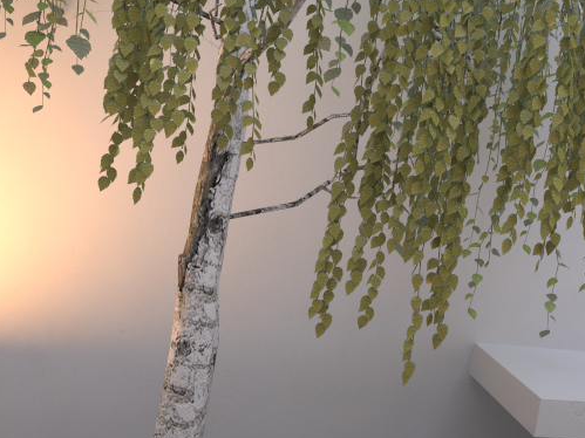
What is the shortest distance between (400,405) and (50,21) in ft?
5.44

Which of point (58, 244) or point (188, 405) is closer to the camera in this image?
point (188, 405)

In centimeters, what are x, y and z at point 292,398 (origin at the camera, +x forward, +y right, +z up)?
(311, 1, -54)

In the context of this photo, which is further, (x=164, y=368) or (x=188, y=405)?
(x=164, y=368)

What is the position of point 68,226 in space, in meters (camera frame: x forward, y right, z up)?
(3.01, -0.58, -0.02)

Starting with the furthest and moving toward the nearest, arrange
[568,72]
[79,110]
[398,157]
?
[79,110], [398,157], [568,72]

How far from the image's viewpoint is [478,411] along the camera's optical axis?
10.4 ft

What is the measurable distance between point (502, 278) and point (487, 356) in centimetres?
28

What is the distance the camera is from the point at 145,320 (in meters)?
3.05

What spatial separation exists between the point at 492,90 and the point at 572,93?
160 centimetres

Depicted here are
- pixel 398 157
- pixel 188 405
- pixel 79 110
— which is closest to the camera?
pixel 398 157

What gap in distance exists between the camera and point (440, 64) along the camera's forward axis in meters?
1.42

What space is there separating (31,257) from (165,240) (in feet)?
1.10

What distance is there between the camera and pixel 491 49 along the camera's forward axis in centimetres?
171

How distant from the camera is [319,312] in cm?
169

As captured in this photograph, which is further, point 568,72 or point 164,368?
point 164,368

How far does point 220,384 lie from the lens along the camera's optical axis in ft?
10.1

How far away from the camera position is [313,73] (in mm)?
1702

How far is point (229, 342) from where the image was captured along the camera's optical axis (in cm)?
308

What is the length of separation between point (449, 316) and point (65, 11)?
4.53 feet

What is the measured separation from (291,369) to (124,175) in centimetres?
73

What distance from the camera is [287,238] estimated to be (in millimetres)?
3060

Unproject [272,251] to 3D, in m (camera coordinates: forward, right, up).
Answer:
(3.06, -0.05, -0.10)
